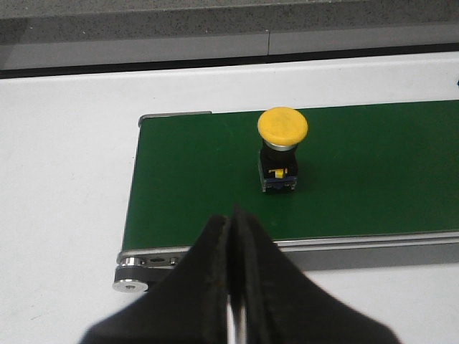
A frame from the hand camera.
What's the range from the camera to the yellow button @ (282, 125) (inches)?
Somewhere near 10.3 in.
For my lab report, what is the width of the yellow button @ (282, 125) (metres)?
I'd put it at 0.037 m.
